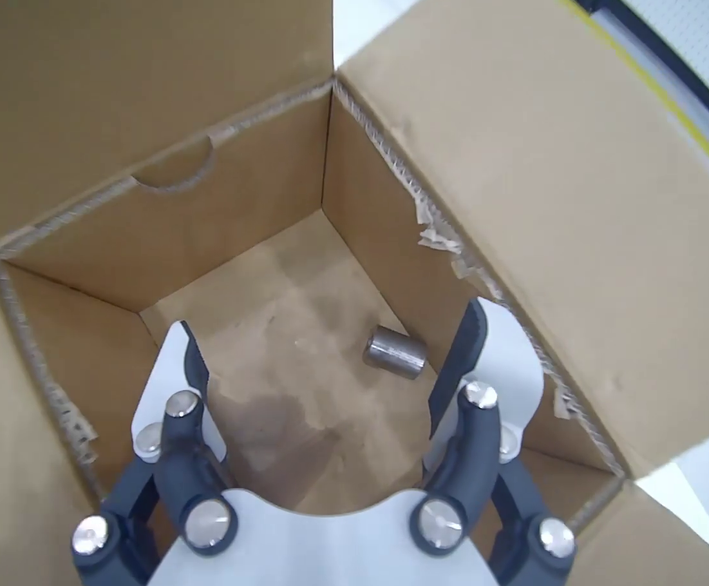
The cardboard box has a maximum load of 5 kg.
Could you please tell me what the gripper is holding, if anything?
Nothing
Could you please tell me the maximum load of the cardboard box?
5 kg
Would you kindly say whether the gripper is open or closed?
Open
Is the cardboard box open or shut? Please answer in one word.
Open
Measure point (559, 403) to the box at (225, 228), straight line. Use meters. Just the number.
0.277
